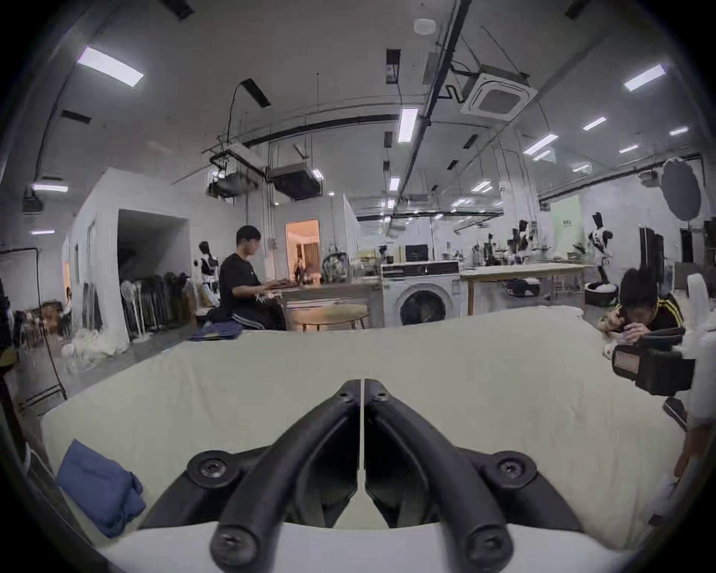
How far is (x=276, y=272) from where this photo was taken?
21.464 ft

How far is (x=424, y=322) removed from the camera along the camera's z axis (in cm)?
158.1

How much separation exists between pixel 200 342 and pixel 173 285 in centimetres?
404.1

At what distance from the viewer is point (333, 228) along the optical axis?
638.9cm

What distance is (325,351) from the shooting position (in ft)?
2.520

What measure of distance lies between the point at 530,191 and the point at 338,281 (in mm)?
7003

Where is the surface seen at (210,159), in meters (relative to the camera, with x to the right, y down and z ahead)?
(-3.431, -2.957, 3.563)

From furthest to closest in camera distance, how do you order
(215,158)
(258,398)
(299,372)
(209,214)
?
1. (209,214)
2. (215,158)
3. (299,372)
4. (258,398)

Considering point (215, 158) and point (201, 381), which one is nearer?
point (201, 381)

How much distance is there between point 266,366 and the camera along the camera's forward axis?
2.107ft

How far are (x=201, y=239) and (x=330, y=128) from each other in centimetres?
484.7

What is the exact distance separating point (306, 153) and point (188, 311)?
6276 mm

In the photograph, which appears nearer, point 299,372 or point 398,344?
point 299,372

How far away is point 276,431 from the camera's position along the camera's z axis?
345 mm

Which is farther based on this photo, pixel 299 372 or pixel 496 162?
pixel 496 162

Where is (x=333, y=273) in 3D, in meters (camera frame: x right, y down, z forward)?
(-0.201, -0.112, 1.737)

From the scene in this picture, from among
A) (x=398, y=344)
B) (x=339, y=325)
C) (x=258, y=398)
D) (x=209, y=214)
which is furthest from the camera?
(x=209, y=214)

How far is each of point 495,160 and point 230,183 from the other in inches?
321.08

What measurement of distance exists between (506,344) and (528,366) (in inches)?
6.77

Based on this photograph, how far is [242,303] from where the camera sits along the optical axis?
1579 millimetres

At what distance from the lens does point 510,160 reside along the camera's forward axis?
4.809 m

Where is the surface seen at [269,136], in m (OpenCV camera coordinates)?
(-1.809, -3.067, 3.395)

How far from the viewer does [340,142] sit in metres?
6.215
